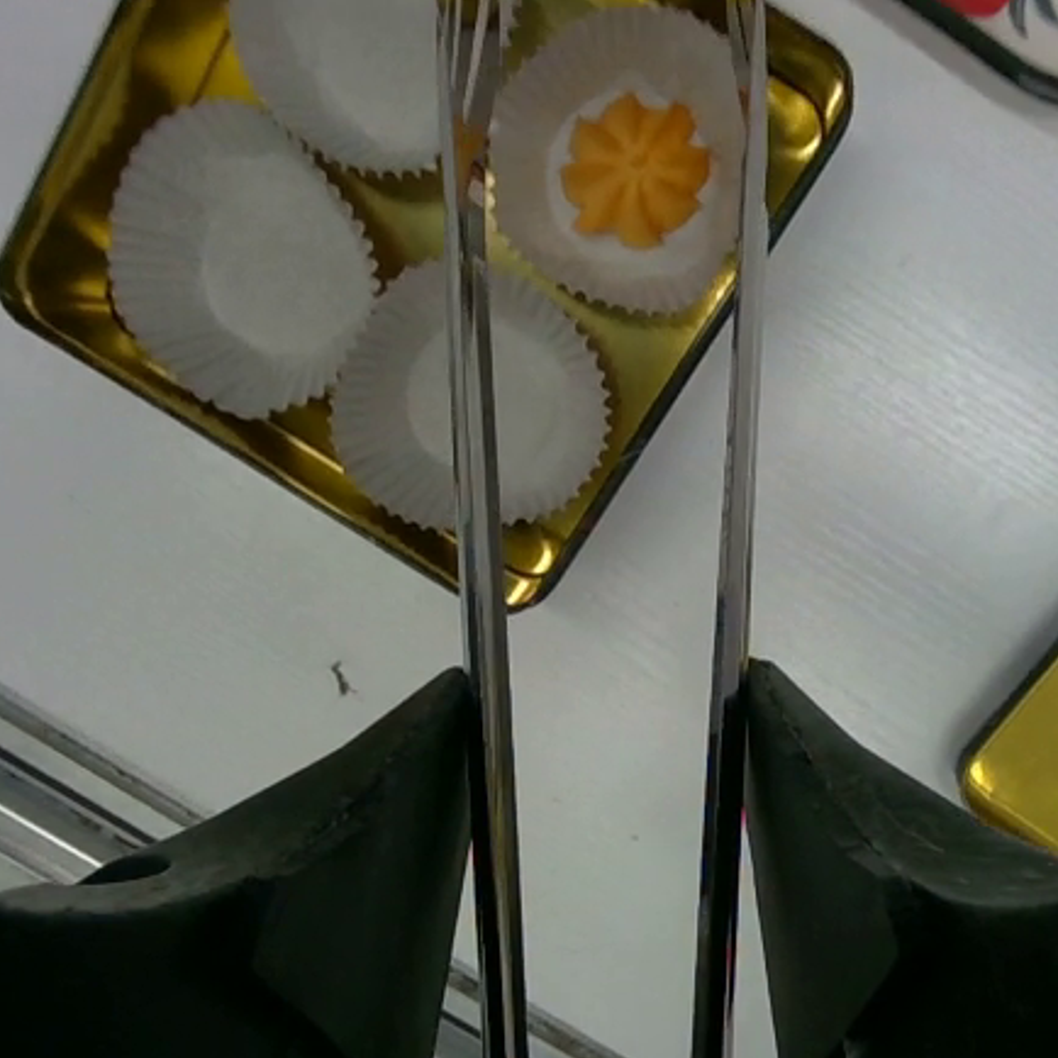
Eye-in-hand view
Input: To pick up the white paper cup at pixel (240, 262), how wide is it across in mm? Return JSON.
Output: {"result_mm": 80}
Input: Compute the depth of the white paper cup at pixel (240, 262) in camera coordinates. (in mm) Return JSON.
Output: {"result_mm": 293}
Input: What depth would a depth sensor at the camera report for the tray at pixel (164, 59) in mm? Return JSON.
Output: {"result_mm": 259}
